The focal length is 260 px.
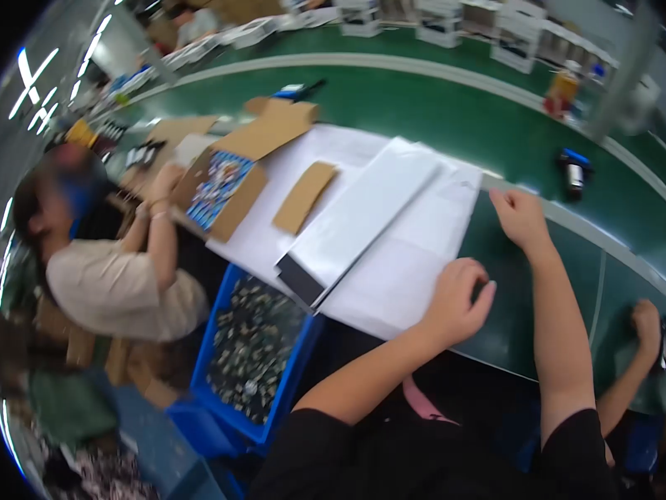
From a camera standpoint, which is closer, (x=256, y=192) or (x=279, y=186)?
(x=279, y=186)

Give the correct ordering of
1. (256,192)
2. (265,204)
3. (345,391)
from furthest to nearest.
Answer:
(256,192)
(265,204)
(345,391)

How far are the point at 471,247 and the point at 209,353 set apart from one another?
2.244ft

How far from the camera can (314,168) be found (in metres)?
0.507

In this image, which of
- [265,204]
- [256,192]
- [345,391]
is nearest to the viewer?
[345,391]

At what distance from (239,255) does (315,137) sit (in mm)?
318

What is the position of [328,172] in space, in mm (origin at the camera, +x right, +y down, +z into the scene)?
(-11, -154, 496)

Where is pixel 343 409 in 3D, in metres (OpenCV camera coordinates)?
(0.011, 0.217, 0.300)

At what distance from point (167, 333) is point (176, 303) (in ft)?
0.397

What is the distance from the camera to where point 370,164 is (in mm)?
480

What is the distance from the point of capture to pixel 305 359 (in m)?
0.570

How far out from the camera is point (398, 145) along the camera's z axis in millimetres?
483

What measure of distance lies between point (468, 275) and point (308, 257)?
26.1cm

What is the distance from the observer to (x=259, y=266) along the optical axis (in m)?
0.479

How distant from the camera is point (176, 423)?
79.3 centimetres

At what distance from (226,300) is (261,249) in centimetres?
24.2

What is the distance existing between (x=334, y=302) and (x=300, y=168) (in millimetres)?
302

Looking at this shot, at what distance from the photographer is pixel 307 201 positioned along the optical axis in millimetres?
482

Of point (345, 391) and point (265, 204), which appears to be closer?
point (345, 391)

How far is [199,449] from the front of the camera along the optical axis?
0.756 meters

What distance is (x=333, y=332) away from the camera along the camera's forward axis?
650 millimetres

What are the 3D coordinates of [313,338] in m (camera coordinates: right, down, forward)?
(-0.049, 0.206, 0.571)
